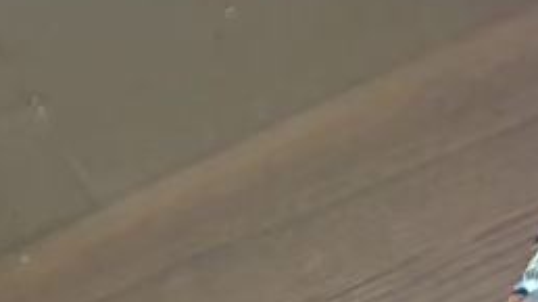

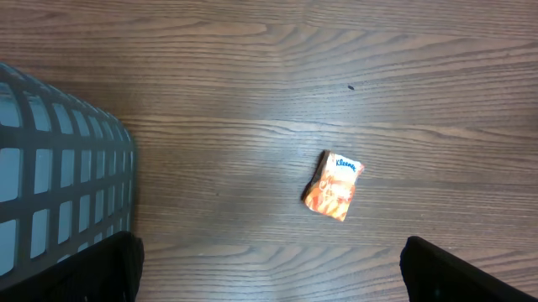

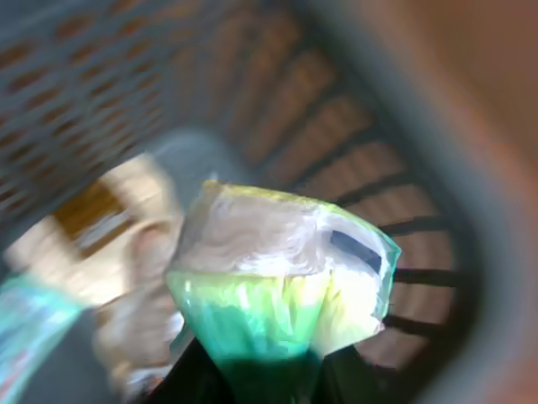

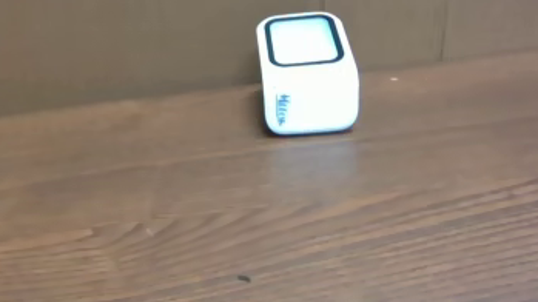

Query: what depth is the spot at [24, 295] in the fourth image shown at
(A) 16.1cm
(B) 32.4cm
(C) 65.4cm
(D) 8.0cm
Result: B
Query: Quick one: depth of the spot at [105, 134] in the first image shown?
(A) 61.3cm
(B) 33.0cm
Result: A
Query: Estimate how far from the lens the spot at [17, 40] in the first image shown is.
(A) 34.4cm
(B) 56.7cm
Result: B
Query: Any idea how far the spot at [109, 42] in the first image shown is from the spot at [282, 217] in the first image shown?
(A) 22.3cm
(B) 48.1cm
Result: A
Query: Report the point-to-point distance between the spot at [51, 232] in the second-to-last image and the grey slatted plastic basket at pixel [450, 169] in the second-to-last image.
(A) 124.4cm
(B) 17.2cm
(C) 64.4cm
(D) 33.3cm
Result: D
